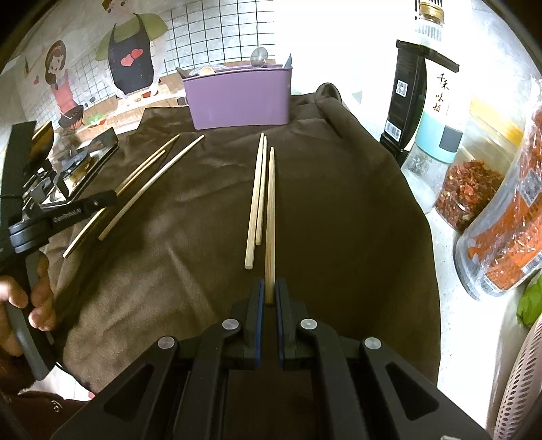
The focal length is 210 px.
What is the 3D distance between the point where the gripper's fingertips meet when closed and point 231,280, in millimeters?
47

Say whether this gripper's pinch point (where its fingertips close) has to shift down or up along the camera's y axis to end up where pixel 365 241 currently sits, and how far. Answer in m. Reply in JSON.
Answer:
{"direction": "up", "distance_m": 0.027}

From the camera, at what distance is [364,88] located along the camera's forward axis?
0.242 meters

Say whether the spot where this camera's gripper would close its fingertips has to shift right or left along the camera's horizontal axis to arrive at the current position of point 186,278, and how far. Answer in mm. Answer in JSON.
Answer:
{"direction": "left", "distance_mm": 72}

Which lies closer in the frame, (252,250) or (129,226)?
(252,250)

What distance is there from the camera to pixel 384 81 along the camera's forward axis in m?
0.222

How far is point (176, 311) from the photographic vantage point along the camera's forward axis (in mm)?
144

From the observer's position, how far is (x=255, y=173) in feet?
0.816

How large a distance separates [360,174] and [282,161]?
4.01 inches

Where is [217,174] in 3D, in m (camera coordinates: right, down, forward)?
(-0.067, -0.071, 0.254)

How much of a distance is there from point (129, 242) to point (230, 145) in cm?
20.1

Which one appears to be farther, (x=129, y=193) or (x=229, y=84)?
(x=229, y=84)

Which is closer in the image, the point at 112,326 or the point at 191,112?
the point at 112,326

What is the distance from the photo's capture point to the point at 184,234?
0.635 feet

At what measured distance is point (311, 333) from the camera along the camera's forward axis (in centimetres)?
7.0

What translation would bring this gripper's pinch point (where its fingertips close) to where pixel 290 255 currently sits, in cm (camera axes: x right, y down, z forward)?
(1.6, -1.6, 4.5)

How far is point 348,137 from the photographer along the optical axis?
0.850 ft

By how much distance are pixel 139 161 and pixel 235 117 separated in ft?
0.606

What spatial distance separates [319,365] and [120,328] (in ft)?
0.556

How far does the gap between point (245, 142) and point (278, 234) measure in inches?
7.16

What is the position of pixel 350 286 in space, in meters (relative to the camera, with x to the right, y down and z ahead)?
(0.062, 0.044, 0.150)

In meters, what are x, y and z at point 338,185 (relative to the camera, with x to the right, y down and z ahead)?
(0.078, -0.052, 0.227)

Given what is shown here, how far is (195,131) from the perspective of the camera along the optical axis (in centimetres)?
33.7

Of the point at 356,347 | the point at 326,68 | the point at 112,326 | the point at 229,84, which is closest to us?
the point at 356,347

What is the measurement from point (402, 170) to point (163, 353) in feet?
0.887

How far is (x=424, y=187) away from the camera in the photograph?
0.182 meters

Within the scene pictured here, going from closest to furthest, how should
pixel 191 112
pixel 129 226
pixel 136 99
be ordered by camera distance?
pixel 129 226 < pixel 191 112 < pixel 136 99
